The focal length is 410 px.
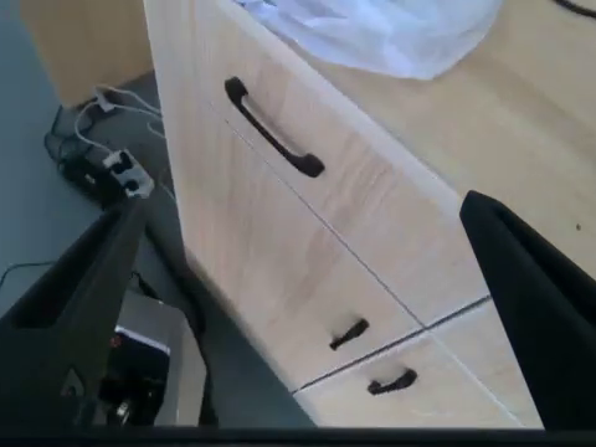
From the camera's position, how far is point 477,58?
321mm

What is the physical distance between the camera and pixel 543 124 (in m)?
0.304

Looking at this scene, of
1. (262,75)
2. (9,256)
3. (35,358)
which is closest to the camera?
(35,358)

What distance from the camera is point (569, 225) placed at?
27.2 centimetres

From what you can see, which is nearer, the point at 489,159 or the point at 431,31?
the point at 431,31

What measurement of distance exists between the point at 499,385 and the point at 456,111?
23.1 cm

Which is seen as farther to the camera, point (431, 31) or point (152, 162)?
point (152, 162)

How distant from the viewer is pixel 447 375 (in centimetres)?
40.8

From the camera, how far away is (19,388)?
6.0 centimetres

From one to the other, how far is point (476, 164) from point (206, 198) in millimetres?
447

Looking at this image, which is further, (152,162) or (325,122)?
(152,162)

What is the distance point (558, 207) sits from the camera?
0.276 meters

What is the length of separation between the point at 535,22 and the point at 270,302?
0.547 metres

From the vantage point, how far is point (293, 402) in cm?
104.5

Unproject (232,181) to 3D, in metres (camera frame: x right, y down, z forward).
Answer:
(-0.083, -0.053, 0.514)

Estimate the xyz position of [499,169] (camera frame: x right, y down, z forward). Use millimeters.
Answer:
(135, -36, 280)

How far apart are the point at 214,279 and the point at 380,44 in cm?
83.2

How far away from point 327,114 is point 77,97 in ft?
4.337

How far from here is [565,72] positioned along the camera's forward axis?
13.09 inches

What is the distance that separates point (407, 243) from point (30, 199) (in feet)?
3.970

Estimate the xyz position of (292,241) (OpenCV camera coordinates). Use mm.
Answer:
(-8, 22, 490)

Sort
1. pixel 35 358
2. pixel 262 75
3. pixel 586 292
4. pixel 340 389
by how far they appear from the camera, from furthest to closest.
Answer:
pixel 340 389 → pixel 262 75 → pixel 586 292 → pixel 35 358

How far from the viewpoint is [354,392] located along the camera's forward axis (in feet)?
2.205
